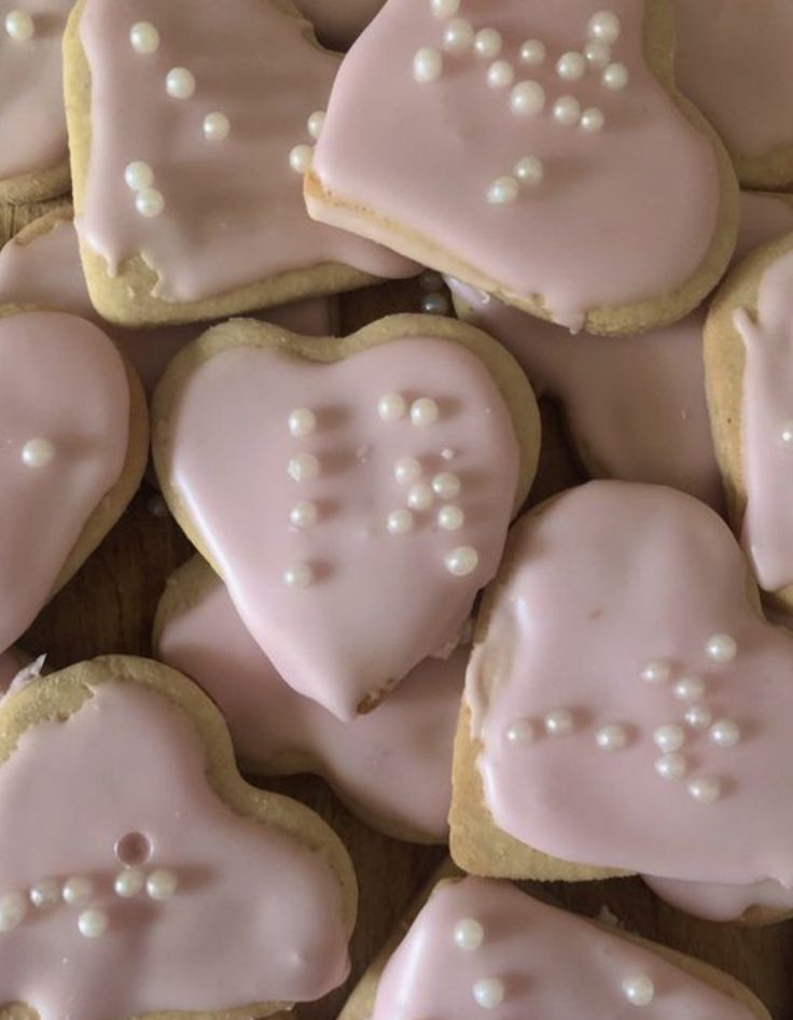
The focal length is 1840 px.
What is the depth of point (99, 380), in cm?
31.6
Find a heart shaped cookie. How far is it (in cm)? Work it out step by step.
Position in the image: (348, 487)
Opposite edges: (296, 335), (406, 674)
Size in pixels = √((406 - 296)² + (674 - 335)²) = 356 px
Actual size ≈ 6.1 cm
Distance = focal length · actual size / size in pixels = 1840 · 6.1 / 356 = 31.5 cm
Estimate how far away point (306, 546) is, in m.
0.313
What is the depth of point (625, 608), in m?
0.315
